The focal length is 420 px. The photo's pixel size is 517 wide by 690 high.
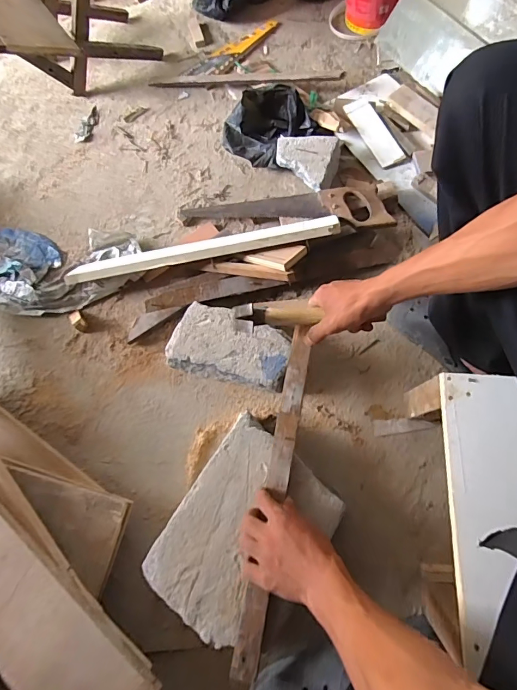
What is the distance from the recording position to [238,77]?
90.7 centimetres

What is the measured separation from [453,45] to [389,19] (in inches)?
7.22

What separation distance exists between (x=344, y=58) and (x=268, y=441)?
36.67 inches

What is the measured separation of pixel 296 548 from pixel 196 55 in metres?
1.112

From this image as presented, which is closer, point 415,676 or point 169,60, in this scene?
point 415,676

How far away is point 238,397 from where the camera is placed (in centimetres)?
76.0

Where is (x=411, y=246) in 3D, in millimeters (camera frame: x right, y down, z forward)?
(303, -200, 776)

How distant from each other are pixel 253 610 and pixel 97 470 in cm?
33.1

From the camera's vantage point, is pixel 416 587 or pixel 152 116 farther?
pixel 152 116

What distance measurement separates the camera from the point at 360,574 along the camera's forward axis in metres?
0.669

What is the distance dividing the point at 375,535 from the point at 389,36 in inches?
41.87

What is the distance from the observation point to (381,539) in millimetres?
677

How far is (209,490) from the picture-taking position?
2.186ft

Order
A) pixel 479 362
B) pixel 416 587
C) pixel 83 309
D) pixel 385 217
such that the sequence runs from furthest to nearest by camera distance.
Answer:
1. pixel 83 309
2. pixel 385 217
3. pixel 416 587
4. pixel 479 362

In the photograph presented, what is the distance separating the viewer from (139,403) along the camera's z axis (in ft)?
2.560

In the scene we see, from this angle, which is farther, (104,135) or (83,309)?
(104,135)

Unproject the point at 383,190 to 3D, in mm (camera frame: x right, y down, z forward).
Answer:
(254, -314, 774)

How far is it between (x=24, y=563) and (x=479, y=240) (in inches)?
26.99

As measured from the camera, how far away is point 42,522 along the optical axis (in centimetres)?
68.9

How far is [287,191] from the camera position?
85.7 cm

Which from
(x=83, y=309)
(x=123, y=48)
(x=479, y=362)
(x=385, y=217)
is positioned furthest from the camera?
(x=123, y=48)

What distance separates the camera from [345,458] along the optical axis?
708 millimetres

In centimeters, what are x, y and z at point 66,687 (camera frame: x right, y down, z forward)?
(-22.4, 39.4, 61.5)
